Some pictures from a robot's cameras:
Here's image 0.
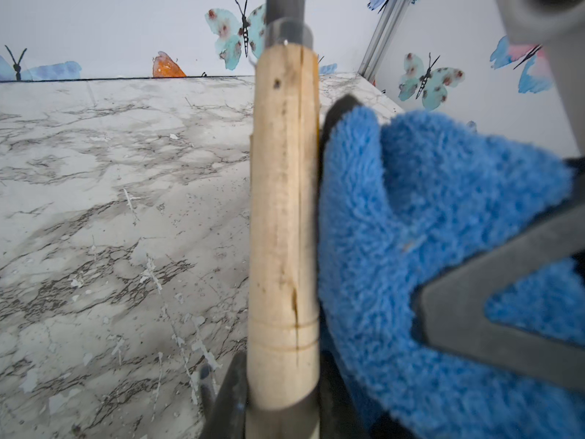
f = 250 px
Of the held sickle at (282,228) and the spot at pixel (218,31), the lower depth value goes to the held sickle at (282,228).
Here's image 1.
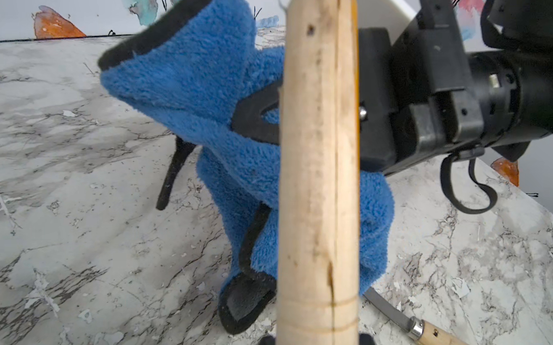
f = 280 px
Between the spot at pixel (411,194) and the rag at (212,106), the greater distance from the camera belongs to the spot at pixel (411,194).
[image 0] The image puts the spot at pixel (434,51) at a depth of 57 cm.
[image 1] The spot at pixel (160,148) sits 32 cm from the camera.
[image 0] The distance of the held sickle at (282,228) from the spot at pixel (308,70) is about 4 cm.
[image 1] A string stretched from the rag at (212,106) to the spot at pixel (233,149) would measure 2 cm.
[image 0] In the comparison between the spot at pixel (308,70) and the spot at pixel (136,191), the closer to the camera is the spot at pixel (308,70).
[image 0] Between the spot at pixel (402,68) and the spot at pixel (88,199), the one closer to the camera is the spot at pixel (88,199).
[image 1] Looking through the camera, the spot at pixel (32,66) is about 36 cm away.
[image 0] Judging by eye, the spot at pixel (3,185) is 21 cm from the camera.
